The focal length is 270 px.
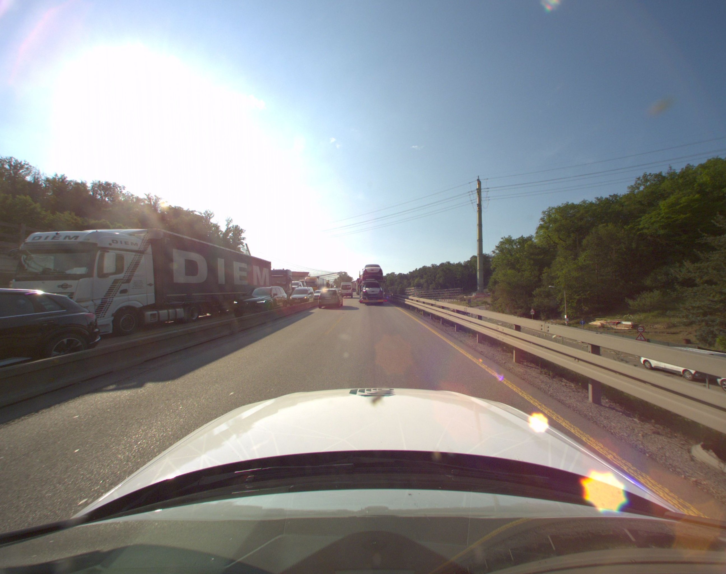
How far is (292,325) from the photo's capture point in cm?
1125

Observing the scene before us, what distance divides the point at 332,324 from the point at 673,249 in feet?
215

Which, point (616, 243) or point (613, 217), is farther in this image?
point (613, 217)

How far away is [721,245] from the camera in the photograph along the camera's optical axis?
1906 centimetres

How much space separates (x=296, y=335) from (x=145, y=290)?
6622mm

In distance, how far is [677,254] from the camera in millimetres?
47923

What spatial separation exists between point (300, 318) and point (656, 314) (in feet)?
166

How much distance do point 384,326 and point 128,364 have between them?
24.6ft

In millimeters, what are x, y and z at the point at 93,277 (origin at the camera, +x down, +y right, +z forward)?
(-258, -8626, 8543)

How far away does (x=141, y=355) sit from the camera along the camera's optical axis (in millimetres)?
5784

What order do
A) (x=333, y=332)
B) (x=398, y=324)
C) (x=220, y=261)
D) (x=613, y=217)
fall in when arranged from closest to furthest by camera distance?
(x=333, y=332) → (x=398, y=324) → (x=220, y=261) → (x=613, y=217)

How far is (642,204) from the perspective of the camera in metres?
55.6

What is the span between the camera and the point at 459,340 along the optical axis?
7.57 metres

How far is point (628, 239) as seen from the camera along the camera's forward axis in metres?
47.2

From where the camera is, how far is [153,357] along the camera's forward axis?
19.9ft

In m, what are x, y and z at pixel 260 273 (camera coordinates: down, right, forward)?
(-0.97, -8.73, 22.14)

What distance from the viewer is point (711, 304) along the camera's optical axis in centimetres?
1920

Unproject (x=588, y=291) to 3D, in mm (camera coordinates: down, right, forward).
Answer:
(957, 37798, 46593)

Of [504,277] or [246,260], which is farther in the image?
[504,277]

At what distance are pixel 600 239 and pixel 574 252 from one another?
10.8m

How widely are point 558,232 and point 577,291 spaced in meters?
20.7

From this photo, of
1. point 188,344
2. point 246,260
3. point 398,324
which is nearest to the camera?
point 188,344

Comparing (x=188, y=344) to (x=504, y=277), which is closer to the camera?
(x=188, y=344)
